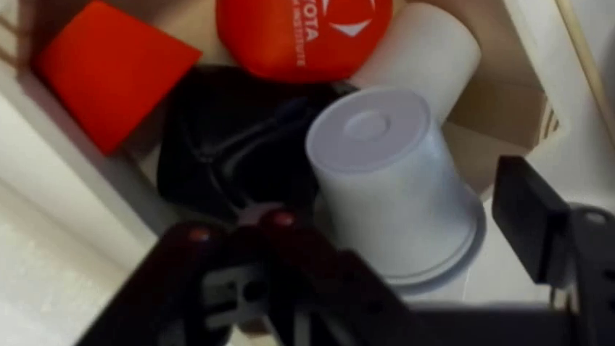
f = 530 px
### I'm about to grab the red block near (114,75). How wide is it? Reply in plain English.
Something like 1.2 inches.

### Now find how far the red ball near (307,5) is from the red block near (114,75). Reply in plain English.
Looks like 2.4 inches.

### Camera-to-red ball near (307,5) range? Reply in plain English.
The red ball near (307,5) sits about 6.4 inches away.

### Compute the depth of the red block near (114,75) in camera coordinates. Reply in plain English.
5.8 inches or so.

